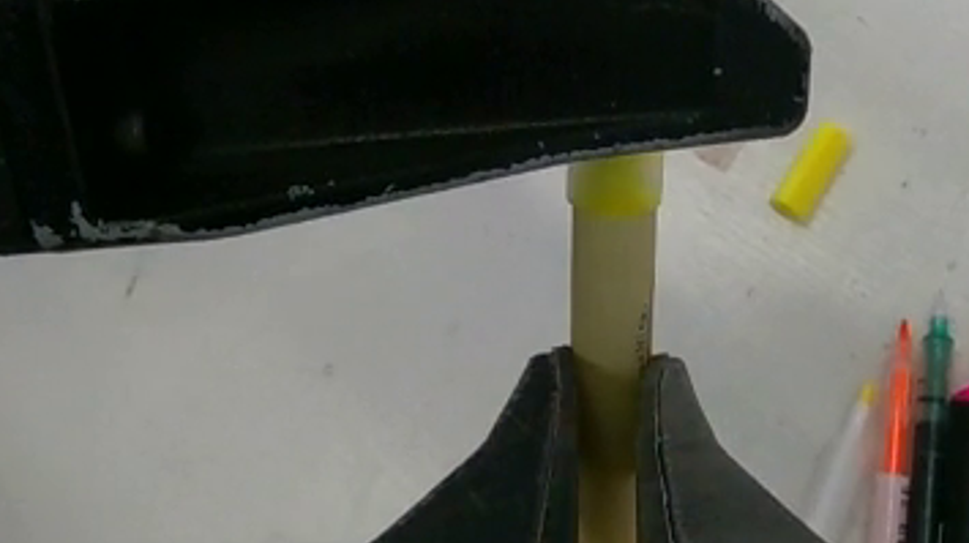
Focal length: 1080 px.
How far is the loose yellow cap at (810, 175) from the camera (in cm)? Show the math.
True size: about 3.4 cm
Edge pixels: (786, 218), (840, 126)
Apparent size = sqrt((840 - 786)^2 + (218 - 126)^2) = 107 px
Distance from the camera = focal length * true size / apparent size = 1080 * 3.4 / 107 = 34.3 cm
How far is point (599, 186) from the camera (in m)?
0.133
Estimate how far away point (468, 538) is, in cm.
8.5
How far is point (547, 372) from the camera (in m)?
0.137
